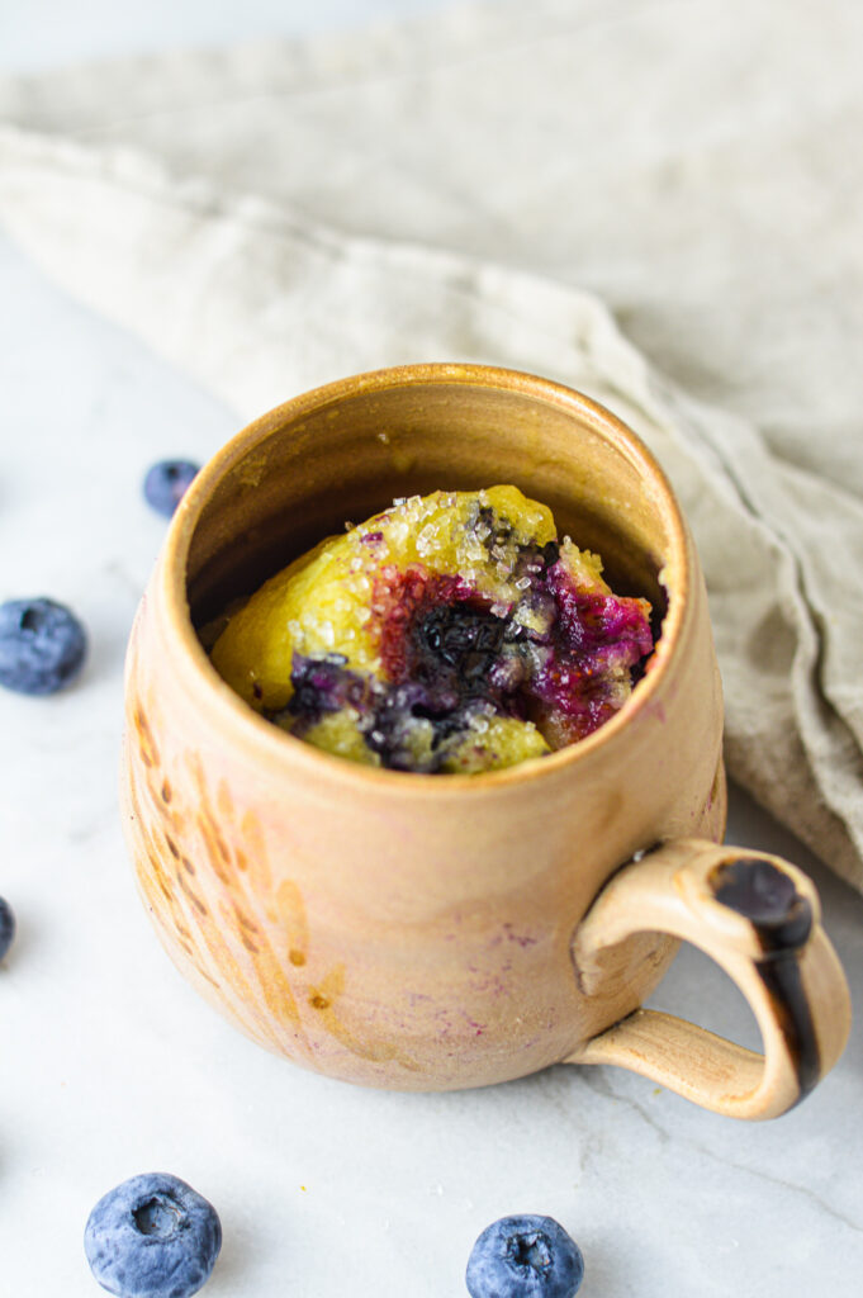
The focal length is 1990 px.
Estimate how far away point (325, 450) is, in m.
0.340
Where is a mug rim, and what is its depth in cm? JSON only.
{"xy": [373, 775], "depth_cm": 27.6}
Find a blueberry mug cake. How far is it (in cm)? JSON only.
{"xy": [440, 639], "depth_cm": 31.6}
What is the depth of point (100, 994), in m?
0.371
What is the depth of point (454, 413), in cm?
33.8
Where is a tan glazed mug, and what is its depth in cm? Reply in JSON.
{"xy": [485, 853], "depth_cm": 28.1}
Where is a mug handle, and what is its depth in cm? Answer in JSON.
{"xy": [748, 951], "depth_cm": 27.1}
